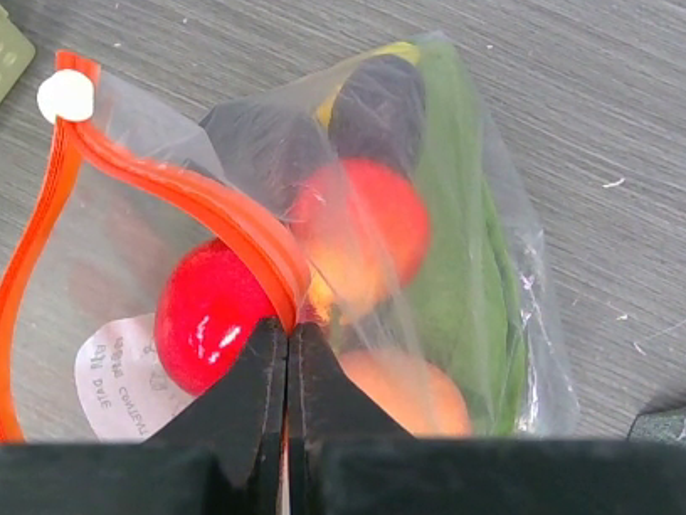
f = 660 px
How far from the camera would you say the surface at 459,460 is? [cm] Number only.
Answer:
3.5
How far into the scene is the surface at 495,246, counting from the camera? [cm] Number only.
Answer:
35.8
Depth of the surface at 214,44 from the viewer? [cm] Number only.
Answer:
38.0
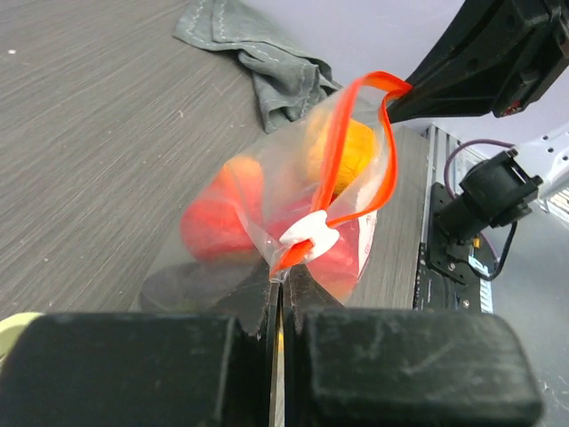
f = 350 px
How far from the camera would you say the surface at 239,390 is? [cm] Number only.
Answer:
4.5
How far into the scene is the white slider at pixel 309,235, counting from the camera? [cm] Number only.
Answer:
13.1
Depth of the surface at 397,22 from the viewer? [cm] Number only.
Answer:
67.1
